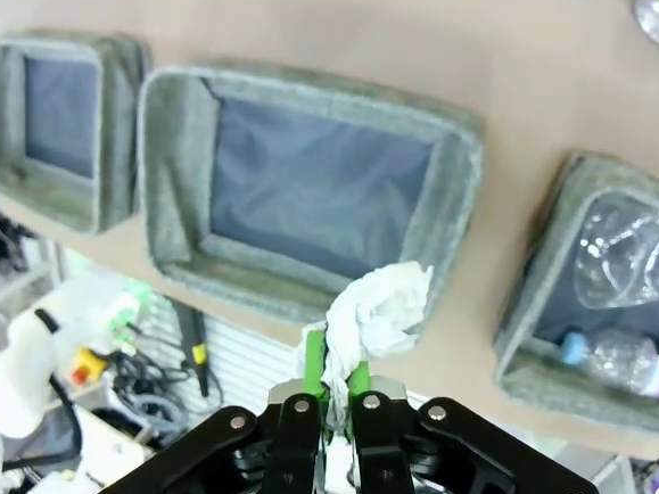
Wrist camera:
**Which is farther out, the spot at pixel <26, 92> or the paper ball at <379, 307>? Reply in plain English.**
Of the spot at pixel <26, 92> and the paper ball at <379, 307>, the one with the larger depth is the spot at pixel <26, 92>.

**depth of the spot at pixel <422, 58>
Reply in plain English.**
From the viewpoint of this photo, the spot at pixel <422, 58> is 33.1 cm away.

**What is the distance between the camera and the spot at pixel <529, 390>? Reply in plain English.**
Along the camera's viewing axis, the spot at pixel <529, 390> is 35.1 cm out.

